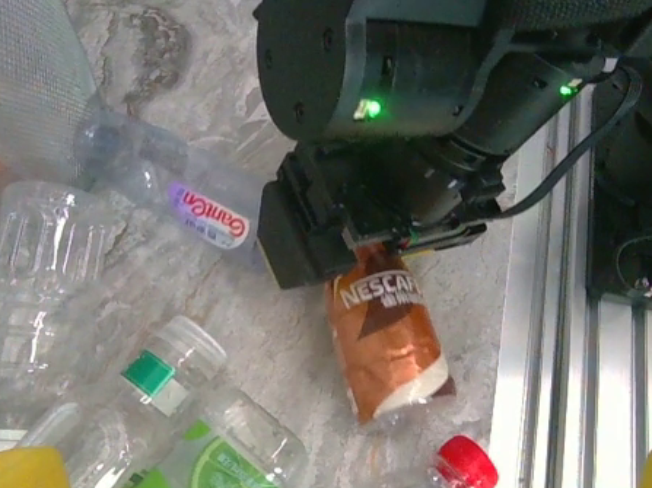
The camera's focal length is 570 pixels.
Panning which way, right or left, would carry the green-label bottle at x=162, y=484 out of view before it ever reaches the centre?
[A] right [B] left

[A]

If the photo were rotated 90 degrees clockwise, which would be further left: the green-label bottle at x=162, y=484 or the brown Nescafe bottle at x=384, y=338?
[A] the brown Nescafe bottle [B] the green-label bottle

[B]

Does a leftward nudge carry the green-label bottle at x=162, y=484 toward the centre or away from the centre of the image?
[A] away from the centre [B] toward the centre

[A]

